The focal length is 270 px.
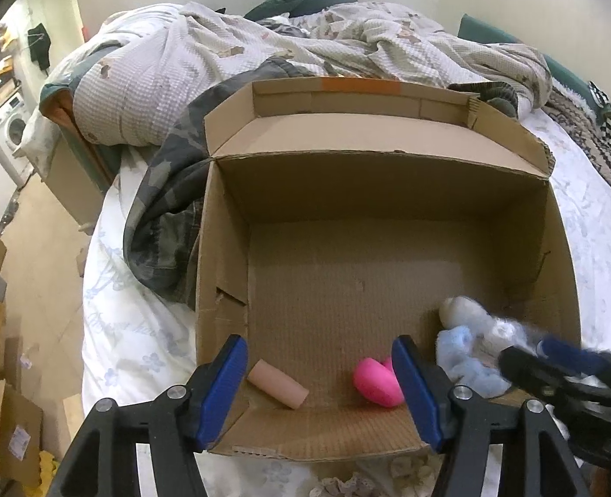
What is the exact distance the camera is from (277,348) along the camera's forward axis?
0.225 meters

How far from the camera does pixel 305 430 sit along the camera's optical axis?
0.499 feet

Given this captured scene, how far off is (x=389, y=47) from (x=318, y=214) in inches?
14.69

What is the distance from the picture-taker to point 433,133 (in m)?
0.230

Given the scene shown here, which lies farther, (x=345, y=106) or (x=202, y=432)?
(x=345, y=106)

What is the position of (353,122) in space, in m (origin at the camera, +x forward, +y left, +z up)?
(0.247, -0.047, 0.128)

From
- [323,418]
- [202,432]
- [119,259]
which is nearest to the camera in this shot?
[202,432]

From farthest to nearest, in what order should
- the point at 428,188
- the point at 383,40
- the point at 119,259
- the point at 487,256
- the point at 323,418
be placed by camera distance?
1. the point at 383,40
2. the point at 119,259
3. the point at 487,256
4. the point at 428,188
5. the point at 323,418

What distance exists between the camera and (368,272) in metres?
0.248

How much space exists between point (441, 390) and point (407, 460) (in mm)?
170

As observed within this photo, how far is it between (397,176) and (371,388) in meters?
0.163

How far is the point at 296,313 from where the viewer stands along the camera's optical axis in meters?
0.237

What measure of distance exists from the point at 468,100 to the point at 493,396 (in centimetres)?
35.7

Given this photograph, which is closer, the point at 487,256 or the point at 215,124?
the point at 215,124

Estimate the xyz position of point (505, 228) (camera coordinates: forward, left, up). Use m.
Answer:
(0.237, -0.220, 0.026)

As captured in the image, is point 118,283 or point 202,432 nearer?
point 202,432

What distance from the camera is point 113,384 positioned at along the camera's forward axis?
0.203 m

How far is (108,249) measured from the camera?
29.5cm

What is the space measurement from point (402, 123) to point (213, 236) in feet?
0.735

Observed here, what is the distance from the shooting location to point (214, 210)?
0.168 metres

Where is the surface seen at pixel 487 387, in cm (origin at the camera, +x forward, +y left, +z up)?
(15.8, -14.5, -10.9)

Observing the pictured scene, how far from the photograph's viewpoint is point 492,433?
52 mm

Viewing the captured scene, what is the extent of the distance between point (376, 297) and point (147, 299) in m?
0.236
